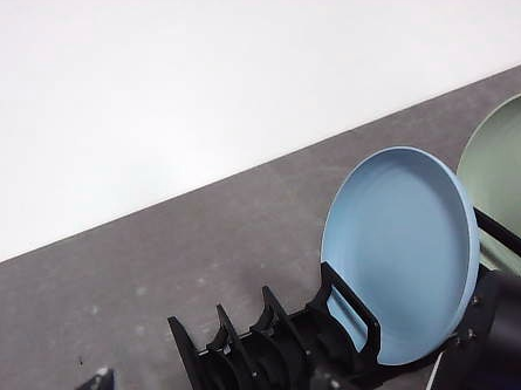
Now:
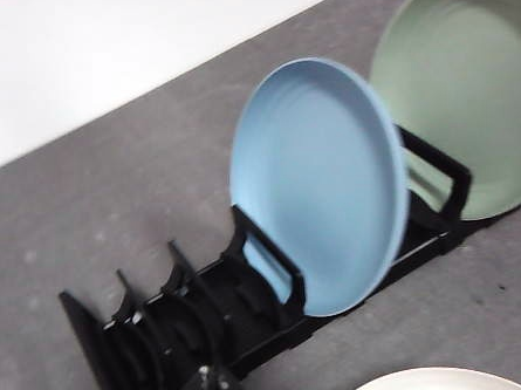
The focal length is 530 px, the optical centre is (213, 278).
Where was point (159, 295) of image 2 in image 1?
[248, 333]
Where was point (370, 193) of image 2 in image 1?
[446, 261]
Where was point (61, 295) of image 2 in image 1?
[169, 319]
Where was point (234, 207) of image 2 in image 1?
[323, 264]
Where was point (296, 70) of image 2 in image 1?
[390, 156]
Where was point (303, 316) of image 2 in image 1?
[376, 365]
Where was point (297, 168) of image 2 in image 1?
[383, 236]
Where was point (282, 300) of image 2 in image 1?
[358, 348]
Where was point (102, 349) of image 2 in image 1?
[198, 369]
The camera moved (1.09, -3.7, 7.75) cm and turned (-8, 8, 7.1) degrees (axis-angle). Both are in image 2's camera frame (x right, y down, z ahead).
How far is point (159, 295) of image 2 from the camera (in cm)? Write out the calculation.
Match in image 1: (248, 333)
Lens distortion: small
Without the rotation = (248, 333) rotated by (8, -8, -7.1) degrees = (176, 259)
Disparity in y = 259 - 295 = -36 px
Pixels from centre = 259 - 278 = -19 px
Depth = (focal length * move down - pixels from centre * move ahead) / disparity = (530 * (-3.7) - (-19) * 7.75) / (-36) = (-1961 - (-147.25)) / (-36) = -1813.75 / (-36) = 50.4 cm
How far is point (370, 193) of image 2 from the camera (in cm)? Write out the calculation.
Match in image 1: (446, 261)
Lens distortion: small
Without the rotation = (446, 261) rotated by (8, -8, -7.1) degrees = (357, 165)
Disparity in y = 165 - 193 = -28 px
Pixels from centre = 165 - 278 = -113 px
Depth = (focal length * move down - pixels from centre * move ahead) / disparity = (530 * (-3.7) - (-113) * 7.75) / (-28) = (-1961 - (-875.75)) / (-28) = -1085.25 / (-28) = 38.8 cm
